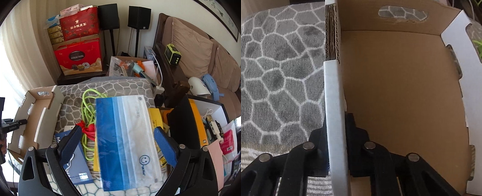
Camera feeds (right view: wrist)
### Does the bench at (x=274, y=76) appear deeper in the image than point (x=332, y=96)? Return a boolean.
True

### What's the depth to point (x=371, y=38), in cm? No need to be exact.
The camera is 16 cm from point (x=371, y=38).

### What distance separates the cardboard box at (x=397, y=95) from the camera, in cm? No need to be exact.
That's 15 cm.

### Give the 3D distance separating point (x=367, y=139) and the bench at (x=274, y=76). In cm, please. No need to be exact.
approx 12 cm

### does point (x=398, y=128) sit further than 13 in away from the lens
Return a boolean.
False

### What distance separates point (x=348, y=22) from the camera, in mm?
Looks like 147 mm.

